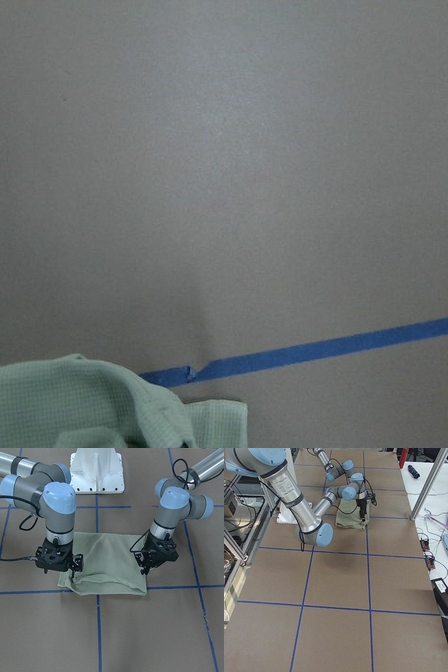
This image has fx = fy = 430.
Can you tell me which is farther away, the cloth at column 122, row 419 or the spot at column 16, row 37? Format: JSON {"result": "spot at column 16, row 37"}
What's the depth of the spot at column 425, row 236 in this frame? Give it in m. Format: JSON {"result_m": 0.295}
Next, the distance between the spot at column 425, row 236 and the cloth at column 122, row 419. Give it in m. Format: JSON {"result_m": 0.221}
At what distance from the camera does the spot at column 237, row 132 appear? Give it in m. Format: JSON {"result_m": 0.296}
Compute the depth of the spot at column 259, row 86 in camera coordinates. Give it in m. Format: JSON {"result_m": 0.309}
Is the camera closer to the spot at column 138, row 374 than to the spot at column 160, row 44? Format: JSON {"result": true}
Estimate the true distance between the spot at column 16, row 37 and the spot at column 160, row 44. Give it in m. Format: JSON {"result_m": 0.099}
